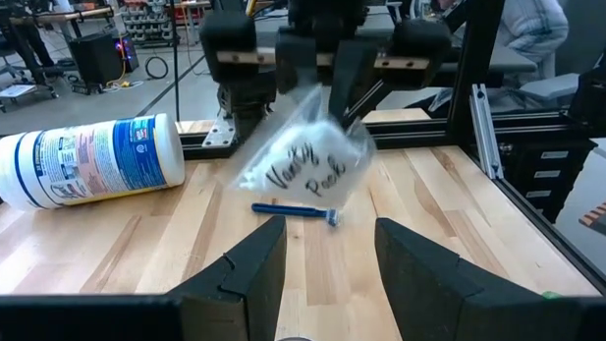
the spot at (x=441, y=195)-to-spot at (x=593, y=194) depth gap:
130.3 cm.
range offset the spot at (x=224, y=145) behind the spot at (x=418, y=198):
11.4 cm.
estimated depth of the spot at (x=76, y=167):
39.8 cm.
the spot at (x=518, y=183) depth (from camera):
57.9 cm.
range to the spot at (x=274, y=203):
43.2 cm.
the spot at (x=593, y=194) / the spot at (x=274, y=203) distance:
209.7 cm.
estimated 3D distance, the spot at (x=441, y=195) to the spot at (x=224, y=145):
34.9 cm.
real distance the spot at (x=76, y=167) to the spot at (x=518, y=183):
70.6 cm.
